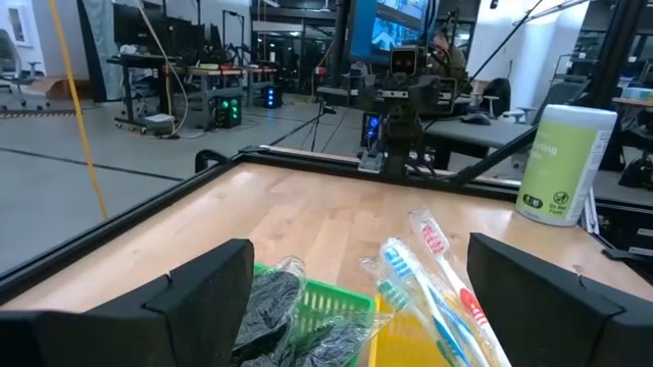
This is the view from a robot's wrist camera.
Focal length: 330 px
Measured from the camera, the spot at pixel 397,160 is 2.5ft away.
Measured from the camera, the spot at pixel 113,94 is 17.3ft away.
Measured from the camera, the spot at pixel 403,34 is 4.5ft away.
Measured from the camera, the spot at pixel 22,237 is 6.2ft away.
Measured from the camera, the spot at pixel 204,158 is 2.4ft away.
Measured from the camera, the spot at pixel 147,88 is 15.1ft away.
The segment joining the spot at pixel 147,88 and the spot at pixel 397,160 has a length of 16.0ft.
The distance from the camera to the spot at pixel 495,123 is 4.4ft.
